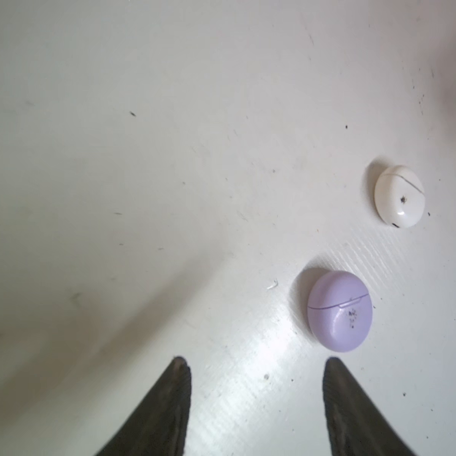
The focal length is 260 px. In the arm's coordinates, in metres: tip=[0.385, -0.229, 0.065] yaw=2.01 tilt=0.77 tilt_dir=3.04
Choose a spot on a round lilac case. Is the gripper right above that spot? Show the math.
Round lilac case: at (338, 303)
Spot straight below the gripper: (211, 340)
Gap right in the picture ~ 0.076 m
Gap up in the picture ~ 0.018 m
Picture right, in the arm's axes = (cos(yaw), sin(yaw)) = (cos(2.01), sin(2.01)) = (-0.425, 0.905)
Picture up, in the arm's axes = (-sin(yaw), cos(yaw)) = (-0.905, -0.425)
Move = gap right * picture right + gap up * picture up = 0.076 * (-0.425, 0.905) + 0.018 * (-0.905, -0.425) = (-0.049, 0.061) m
Target = tip + move = (0.385, -0.229) + (-0.049, 0.061) = (0.336, -0.168) m
Distance to move = sqrt((-0.049)**2 + 0.061**2) = 0.078 m
Lined up (within 0.02 m)? 0.078 >= 0.02, so no
